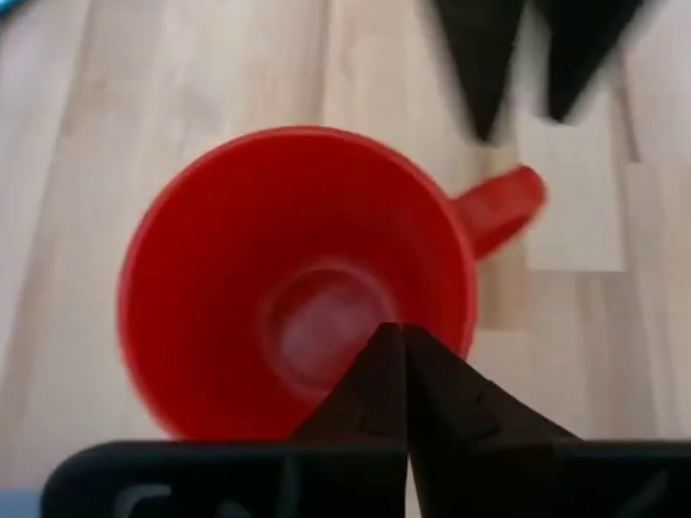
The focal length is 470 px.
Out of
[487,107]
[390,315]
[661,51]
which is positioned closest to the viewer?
[487,107]

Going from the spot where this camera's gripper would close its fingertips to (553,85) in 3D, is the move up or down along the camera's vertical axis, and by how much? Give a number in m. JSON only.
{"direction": "up", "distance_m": 0.070}

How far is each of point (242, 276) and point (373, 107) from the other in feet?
0.39

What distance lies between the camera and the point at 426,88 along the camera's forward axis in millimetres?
226

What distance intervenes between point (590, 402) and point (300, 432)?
6.27 inches

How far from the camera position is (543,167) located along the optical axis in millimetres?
207

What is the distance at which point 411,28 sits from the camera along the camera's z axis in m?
0.24

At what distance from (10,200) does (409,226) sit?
21.1 centimetres

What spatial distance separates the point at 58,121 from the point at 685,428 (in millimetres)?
318

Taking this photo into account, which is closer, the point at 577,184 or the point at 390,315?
the point at 390,315

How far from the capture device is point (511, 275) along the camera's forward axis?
19.6 centimetres

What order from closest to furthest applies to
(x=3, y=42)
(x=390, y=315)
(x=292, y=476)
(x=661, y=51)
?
(x=292, y=476), (x=390, y=315), (x=661, y=51), (x=3, y=42)

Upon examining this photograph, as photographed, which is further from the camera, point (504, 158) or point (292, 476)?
point (504, 158)

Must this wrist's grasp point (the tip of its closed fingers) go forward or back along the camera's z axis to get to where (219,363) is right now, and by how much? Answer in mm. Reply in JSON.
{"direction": "forward", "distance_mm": 28}

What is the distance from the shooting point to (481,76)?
0.11 m

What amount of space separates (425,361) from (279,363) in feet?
0.27

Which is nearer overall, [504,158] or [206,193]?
[206,193]

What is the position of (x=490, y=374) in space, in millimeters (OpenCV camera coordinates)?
(59, 47, 186)

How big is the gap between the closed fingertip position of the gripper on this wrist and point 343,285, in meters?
0.06

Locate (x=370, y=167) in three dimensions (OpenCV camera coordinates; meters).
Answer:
(0.007, -0.024, 0.124)

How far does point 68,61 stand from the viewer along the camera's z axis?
25.6cm

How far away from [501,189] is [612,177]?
9.7 cm

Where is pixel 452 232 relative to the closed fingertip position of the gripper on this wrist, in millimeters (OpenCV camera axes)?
(10, -26, 2)

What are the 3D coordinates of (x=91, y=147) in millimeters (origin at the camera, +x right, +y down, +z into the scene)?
(-127, -56, 239)

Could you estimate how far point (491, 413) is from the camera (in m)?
0.07

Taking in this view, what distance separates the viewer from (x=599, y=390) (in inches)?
7.03

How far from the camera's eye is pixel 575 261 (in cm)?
19.4
